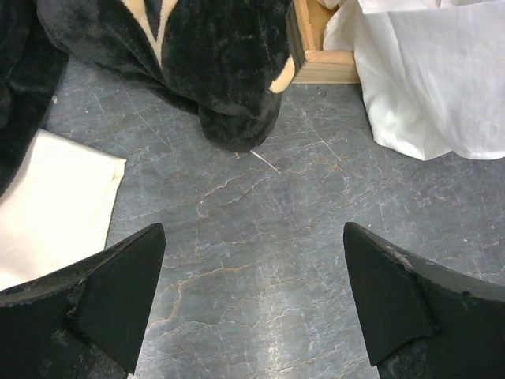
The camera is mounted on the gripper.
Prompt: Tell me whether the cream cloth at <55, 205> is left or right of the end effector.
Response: Left

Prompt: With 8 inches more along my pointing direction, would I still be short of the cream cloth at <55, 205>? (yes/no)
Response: No

